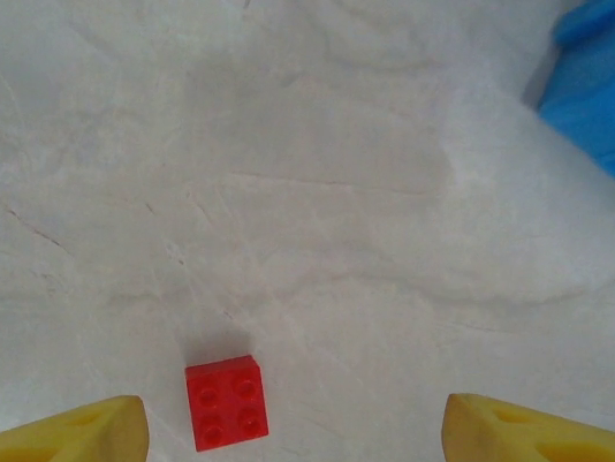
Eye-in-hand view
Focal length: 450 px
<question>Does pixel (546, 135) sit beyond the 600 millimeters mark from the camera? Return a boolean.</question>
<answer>False</answer>
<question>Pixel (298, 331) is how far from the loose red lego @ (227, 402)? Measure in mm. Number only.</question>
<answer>48</answer>
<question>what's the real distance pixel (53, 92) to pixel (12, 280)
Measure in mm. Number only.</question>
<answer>80</answer>
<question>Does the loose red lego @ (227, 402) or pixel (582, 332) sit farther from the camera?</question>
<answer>pixel (582, 332)</answer>
